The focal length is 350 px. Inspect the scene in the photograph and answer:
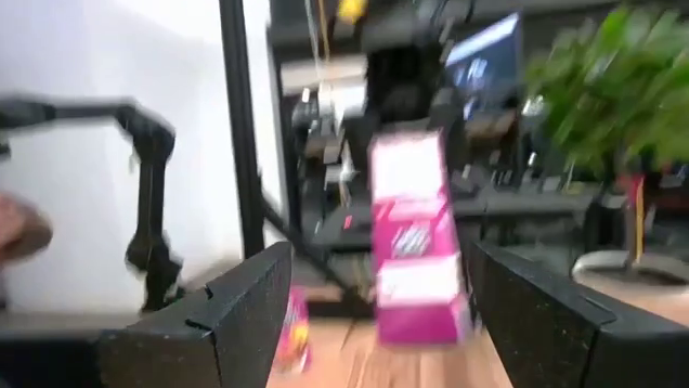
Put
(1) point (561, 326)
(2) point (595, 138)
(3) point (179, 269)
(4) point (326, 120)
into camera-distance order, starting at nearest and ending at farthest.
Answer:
(1) point (561, 326), (4) point (326, 120), (2) point (595, 138), (3) point (179, 269)

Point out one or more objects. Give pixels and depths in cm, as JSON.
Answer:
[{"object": "box", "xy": [415, 243], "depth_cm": 19.3}]

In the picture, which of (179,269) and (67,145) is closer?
(179,269)

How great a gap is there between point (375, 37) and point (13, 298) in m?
2.68

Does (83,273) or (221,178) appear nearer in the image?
(83,273)

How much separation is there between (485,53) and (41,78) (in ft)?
7.51

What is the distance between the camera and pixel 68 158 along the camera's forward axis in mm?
2145

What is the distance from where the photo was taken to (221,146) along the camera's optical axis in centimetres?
296.7

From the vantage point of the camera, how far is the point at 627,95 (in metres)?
0.40

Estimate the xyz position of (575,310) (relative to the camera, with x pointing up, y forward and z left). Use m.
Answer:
(-0.021, 0.063, -0.042)

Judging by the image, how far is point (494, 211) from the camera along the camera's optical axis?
0.98 m

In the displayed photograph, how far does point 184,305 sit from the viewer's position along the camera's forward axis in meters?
0.07

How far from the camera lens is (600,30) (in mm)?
412

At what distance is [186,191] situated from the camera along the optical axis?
105.69 inches

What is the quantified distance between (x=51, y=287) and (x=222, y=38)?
2281 millimetres

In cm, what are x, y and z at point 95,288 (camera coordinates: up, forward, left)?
(-61.3, 227.6, 161.0)

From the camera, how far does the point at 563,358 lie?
0.213ft

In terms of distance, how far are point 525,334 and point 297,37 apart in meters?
3.50
